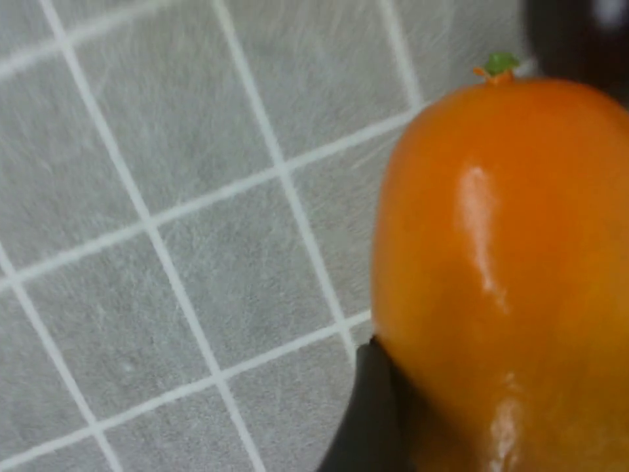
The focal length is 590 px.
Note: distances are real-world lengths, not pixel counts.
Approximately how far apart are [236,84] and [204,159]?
2.3cm

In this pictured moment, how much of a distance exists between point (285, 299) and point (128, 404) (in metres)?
0.059

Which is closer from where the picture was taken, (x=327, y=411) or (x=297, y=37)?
(x=297, y=37)

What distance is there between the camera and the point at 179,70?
166mm

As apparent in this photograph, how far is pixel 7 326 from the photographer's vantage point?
176 mm

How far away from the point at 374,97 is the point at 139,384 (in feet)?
0.370

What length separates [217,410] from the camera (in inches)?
7.40

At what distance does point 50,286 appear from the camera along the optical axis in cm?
17.5

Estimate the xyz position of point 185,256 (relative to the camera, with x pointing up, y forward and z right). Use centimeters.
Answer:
(-0.6, 17.7, -3.9)

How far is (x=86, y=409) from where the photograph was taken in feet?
0.602

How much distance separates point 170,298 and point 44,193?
4.7 cm

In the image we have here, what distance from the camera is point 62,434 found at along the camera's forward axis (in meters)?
0.184

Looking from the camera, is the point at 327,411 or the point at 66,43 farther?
the point at 327,411

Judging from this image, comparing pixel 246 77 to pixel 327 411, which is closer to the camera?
pixel 246 77

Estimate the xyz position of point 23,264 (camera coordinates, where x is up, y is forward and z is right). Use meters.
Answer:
(-0.008, 0.173, -0.085)

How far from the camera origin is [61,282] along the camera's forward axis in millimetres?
175

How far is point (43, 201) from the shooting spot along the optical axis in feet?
0.556

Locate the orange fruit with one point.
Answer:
(531, 248)
